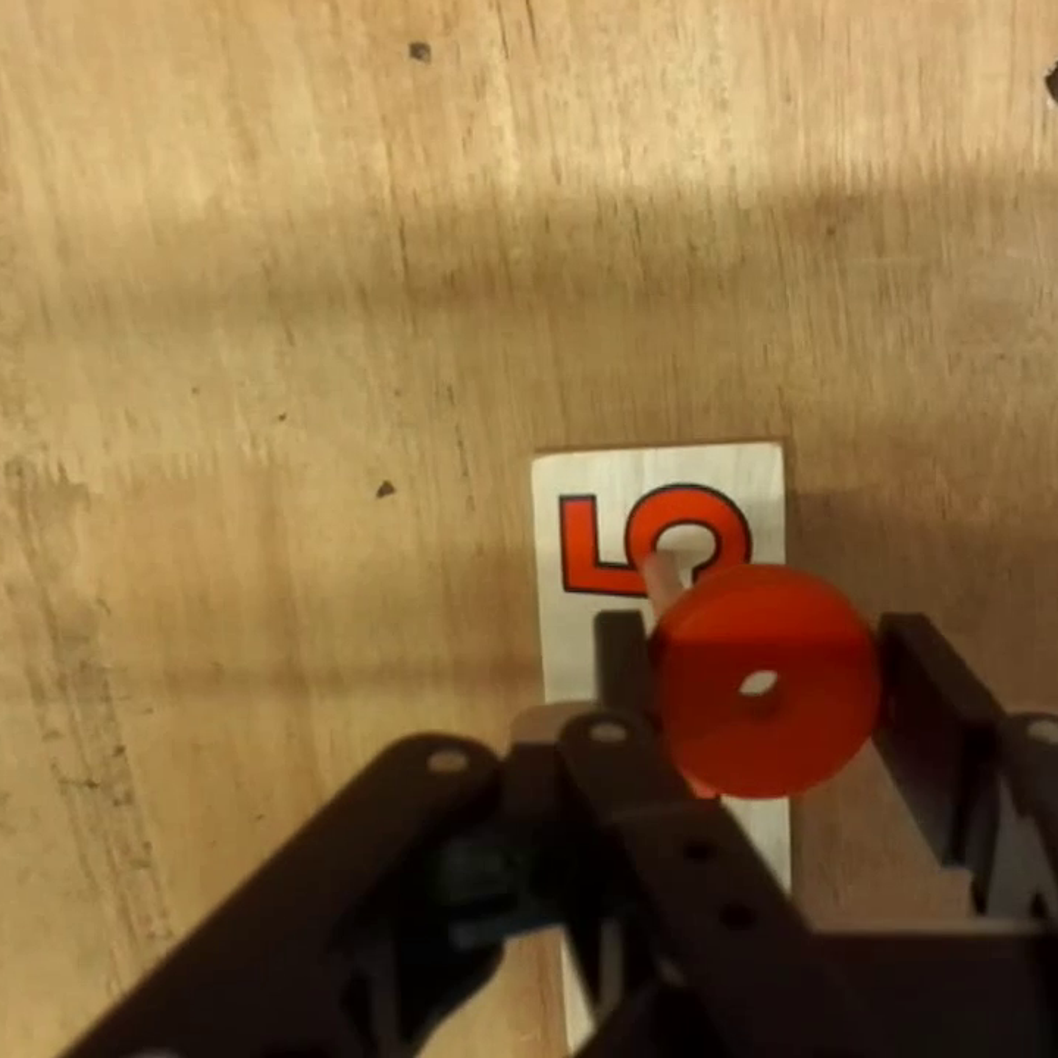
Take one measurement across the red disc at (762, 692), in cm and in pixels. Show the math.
Real span ≈ 3.5 cm
Edge pixels: (752, 563), (772, 799)
Apparent span = √((772 − 752)² + (799 − 563)²) = 237 px
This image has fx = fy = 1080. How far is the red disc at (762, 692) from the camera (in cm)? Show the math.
Distance from the camera = focal length × real span ÷ apparent span = 1080 × 3.5 ÷ 237 = 15.9 cm
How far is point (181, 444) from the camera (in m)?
0.242
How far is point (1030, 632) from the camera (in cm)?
24.2
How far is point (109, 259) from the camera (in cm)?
23.4
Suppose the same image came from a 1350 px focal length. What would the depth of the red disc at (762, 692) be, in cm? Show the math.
Distance from the camera = focal length × real span ÷ apparent span = 1350 × 3.5 ÷ 237 = 19.9 cm
